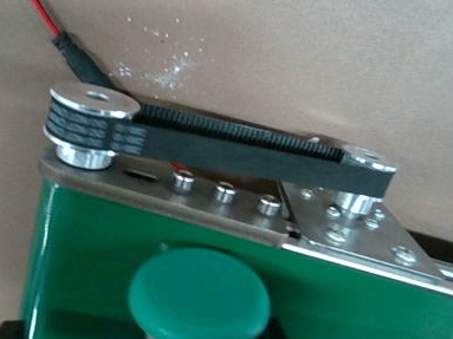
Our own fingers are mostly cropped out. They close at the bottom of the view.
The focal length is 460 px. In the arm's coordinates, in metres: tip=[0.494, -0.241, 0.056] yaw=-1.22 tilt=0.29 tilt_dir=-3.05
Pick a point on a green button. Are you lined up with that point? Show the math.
Green button: pixel (199, 301)
Where the gripper would land: (143, 335)
Error right in the picture ≈ 0.021 m
Error up in the picture ≈ 0.034 m
Picture right, in the arm's axes = (cos(yaw), sin(yaw)) = (cos(-1.22), sin(-1.22)) = (0.344, -0.939)
Picture up, in the arm's axes = (-sin(yaw), cos(yaw)) = (0.939, 0.344)
Move = error right × picture right + error up × picture up = 0.021 × (0.344, -0.939) + 0.034 × (0.939, 0.344) = (0.039, -0.008) m
New position = tip + move = (0.494, -0.241) + (0.039, -0.008) = (0.533, -0.249) m
Distance to move = √(0.039² + (-0.008)²) = 0.040 m
Lined up (within 0.02 m)? 0.040 ≥ 0.02, so no
